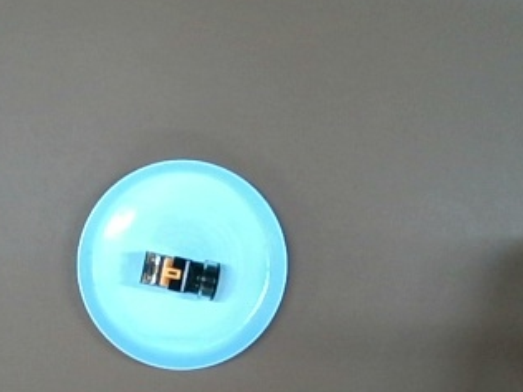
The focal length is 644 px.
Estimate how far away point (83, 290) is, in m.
0.570
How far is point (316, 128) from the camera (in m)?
0.576
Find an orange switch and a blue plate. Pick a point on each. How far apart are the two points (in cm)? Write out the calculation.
Orange switch: at (181, 275), depth ~ 54.8 cm
Blue plate: at (130, 316), depth ~ 58.4 cm
Gap across the image ~ 5.9 cm
Depth gap = 58.4 - 54.8 = 3.6 cm
Distance = sqrt(gap across the image**2 + depth gap**2) = sqrt(5.9**2 + 3.6**2) = 6.9 cm
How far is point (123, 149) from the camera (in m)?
0.580
